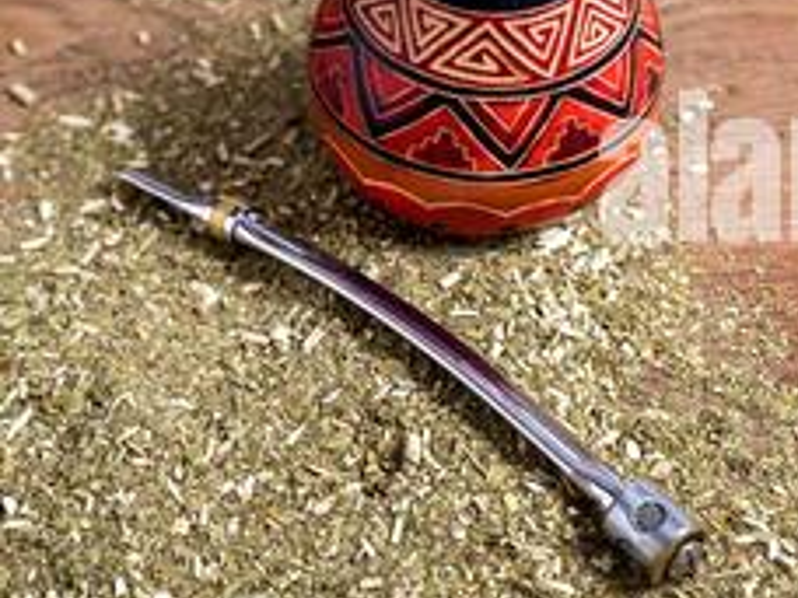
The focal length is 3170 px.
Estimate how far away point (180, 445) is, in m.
0.74
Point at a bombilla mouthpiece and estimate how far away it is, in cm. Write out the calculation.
Pixel: (187, 201)
Opposite edges: (120, 173), (232, 222)
Apparent size = √((232 − 120)² + (222 − 173)²) = 122 px
Actual size ≈ 3.0 cm
Depth = focal length × actual size ÷ apparent size = 3170 × 3.0 ÷ 122 = 78.0 cm
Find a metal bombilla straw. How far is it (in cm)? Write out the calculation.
Pixel: (547, 435)
Opposite edges: (134, 169), (694, 554)
Apparent size = √((694 − 134)² + (554 − 169)²) = 680 px
Actual size ≈ 15.6 cm
Depth = focal length × actual size ÷ apparent size = 3170 × 15.6 ÷ 680 = 72.7 cm
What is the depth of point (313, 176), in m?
0.80
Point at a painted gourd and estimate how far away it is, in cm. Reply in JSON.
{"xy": [484, 50], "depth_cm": 74.2}
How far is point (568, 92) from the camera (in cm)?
75.5
